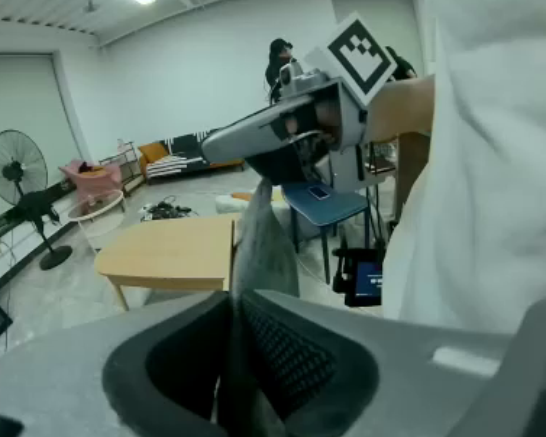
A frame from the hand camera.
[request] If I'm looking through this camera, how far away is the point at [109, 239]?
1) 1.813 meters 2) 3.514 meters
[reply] 1
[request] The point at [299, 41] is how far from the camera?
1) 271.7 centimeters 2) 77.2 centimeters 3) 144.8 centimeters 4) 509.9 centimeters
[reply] 1
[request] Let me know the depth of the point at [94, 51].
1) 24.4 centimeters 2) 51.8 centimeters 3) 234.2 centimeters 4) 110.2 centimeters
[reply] 3
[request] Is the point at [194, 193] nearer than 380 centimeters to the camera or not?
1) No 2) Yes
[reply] 2
